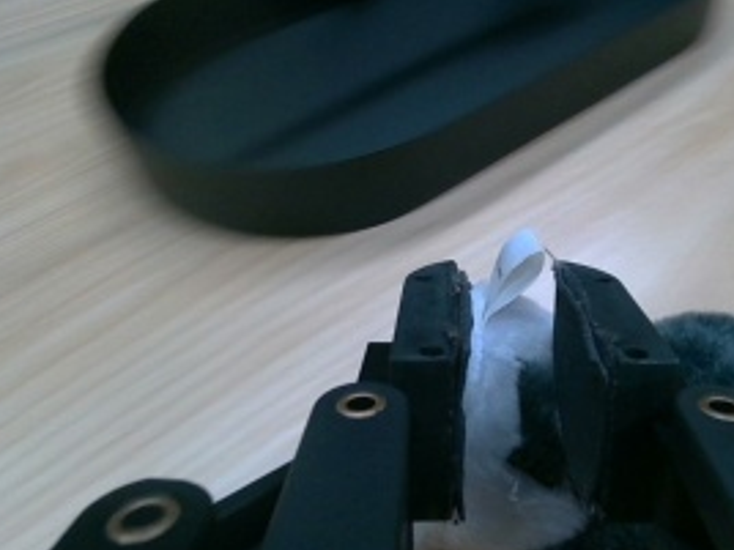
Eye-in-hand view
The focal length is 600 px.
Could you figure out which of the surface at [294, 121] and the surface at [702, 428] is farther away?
the surface at [294, 121]
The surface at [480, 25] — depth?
0.28 m
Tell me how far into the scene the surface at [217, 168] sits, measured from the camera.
0.19 m
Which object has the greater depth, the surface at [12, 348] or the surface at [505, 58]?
the surface at [505, 58]
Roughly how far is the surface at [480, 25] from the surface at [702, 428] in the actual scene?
0.26 m
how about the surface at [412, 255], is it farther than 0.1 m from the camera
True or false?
true
